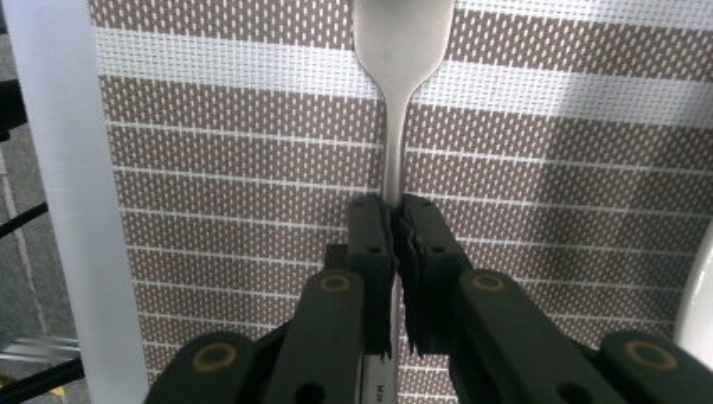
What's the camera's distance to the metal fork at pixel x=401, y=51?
Around 8.8 cm
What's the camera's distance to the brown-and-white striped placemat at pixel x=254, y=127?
Around 9.7 cm
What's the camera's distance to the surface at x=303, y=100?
Around 9.4 cm
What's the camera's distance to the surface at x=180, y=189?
Around 10.5 cm
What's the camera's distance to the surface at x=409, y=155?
Around 10.0 cm
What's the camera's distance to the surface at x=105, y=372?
Around 13.4 cm
